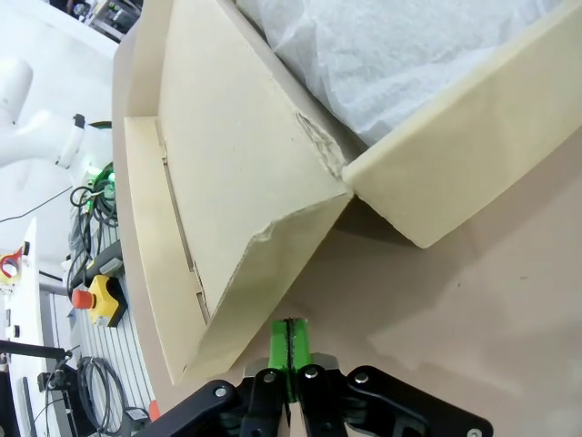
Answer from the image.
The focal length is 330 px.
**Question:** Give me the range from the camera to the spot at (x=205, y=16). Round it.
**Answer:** 19 centimetres

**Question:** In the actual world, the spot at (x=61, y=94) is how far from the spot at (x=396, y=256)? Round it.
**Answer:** 176 centimetres

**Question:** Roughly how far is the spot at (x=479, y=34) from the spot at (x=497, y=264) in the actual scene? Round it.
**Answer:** 12 centimetres

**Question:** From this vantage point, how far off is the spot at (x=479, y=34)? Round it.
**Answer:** 9 centimetres

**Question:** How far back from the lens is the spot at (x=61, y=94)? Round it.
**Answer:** 128 centimetres

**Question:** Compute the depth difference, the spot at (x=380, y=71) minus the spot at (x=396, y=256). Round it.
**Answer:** -7 centimetres

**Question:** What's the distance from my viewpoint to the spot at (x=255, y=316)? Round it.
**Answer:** 14 centimetres

